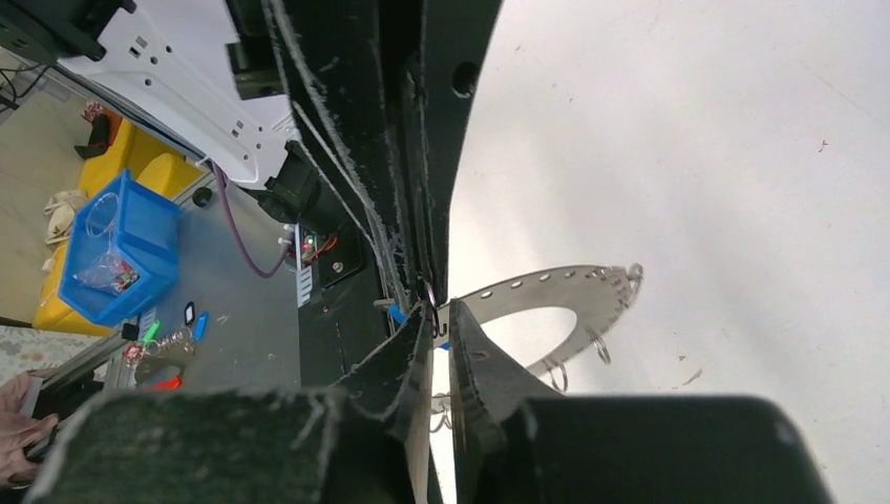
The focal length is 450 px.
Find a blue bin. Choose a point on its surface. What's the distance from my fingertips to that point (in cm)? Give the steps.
Where the fingertips would meet: pixel (441, 310), depth ≈ 14.9 cm
Blue bin: pixel (115, 247), depth ≈ 71.5 cm
Forward = object depth - fingertip depth = 71.5 - 14.9 = 56.6 cm
Right of the fingertips ≈ -52.4 cm
Down from the fingertips ≈ -3.2 cm
Total distance = √(forward² + right² + down²) = √(56.6² + (-52.4)² + (-3.2)²) = 77.2 cm
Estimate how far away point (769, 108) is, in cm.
39.4
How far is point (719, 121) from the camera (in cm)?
41.3
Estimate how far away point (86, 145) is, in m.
2.772
